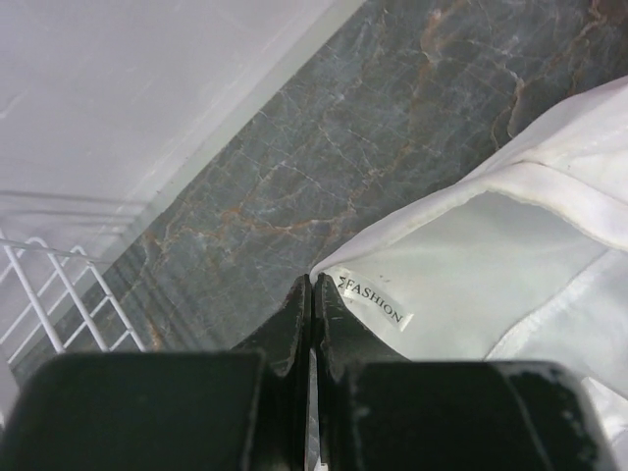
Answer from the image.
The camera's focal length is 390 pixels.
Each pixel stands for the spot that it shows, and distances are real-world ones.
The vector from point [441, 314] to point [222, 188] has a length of 164 mm.
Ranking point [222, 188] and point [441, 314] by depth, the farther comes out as point [222, 188].
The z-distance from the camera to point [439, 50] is 223 mm.
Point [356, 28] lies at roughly 242 mm from the camera.
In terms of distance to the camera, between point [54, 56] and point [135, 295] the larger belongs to point [135, 295].
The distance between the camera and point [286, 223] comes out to 243 mm.
